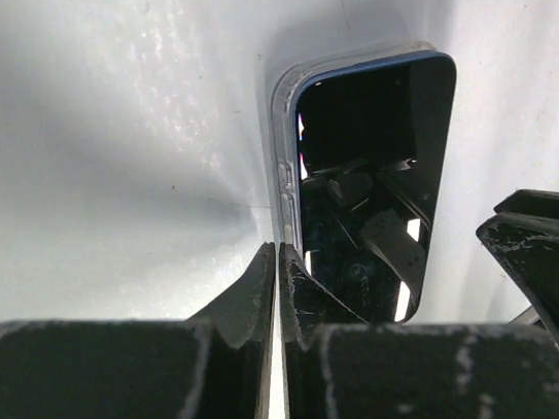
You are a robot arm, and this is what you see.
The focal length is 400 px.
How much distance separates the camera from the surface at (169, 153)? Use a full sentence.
The scene depth at the surface at (169, 153) is 12.9 cm.
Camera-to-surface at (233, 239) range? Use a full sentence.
The surface at (233, 239) is at a depth of 15.8 cm.
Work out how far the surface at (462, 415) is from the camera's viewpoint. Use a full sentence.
From the lens, the surface at (462, 415) is about 2.9 cm away.
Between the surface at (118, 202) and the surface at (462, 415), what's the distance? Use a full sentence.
The surface at (462, 415) lies at a distance from the surface at (118, 202) of about 11.9 cm.
